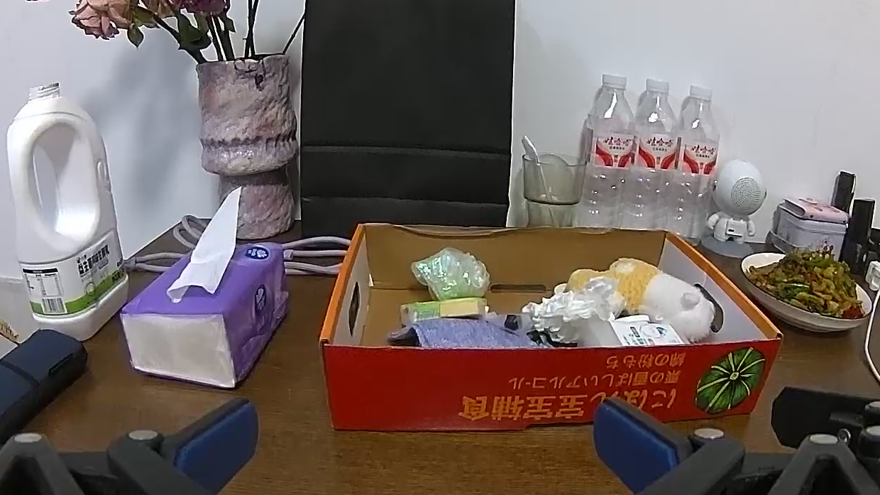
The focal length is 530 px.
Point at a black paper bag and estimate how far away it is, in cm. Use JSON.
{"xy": [407, 79], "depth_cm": 59.5}
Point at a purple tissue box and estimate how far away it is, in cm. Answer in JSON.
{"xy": [206, 339], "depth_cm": 37.3}
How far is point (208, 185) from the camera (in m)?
0.786
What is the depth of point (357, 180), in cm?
63.8
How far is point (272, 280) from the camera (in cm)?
46.0
